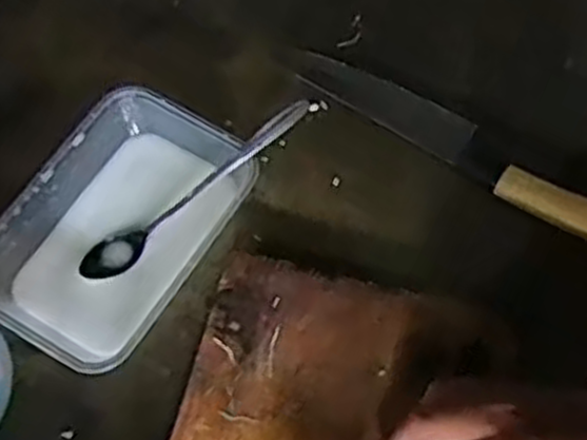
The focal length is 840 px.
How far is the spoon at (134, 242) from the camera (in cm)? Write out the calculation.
Edge pixels: (85, 276), (323, 103)
True span across the view ≈ 18.9 cm
Span in pixels = √((323 - 85)² + (276 - 103)²) = 294 px
Distance = focal length × true span / span in pixels = 840 × 18.9 / 294 = 54.0 cm
